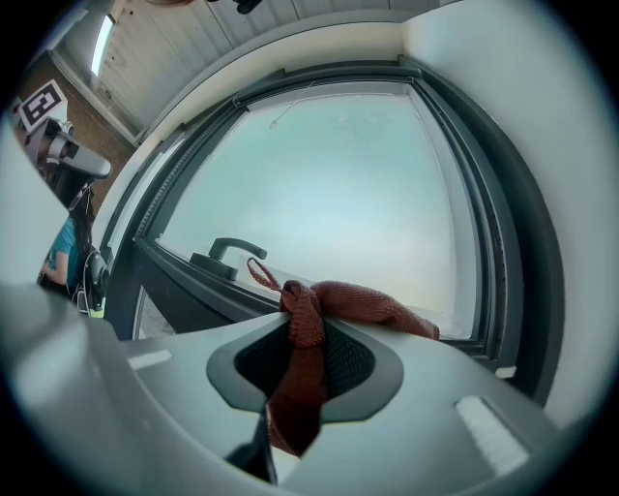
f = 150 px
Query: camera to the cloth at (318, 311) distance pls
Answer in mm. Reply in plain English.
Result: From where the picture was taken, the cloth at (318, 311) is about 92 mm away.
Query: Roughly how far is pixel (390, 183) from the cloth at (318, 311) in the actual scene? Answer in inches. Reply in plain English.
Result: The direct distance between pixel (390, 183) and the cloth at (318, 311) works out to 9.9 in.
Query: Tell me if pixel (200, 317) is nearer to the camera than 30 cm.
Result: yes
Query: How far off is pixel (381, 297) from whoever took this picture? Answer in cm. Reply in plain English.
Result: Seen from the camera, pixel (381, 297) lies at a depth of 8.5 cm.
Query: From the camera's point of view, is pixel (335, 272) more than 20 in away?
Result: no
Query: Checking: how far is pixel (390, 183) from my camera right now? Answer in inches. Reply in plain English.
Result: The range from the camera to pixel (390, 183) is 9.2 in.
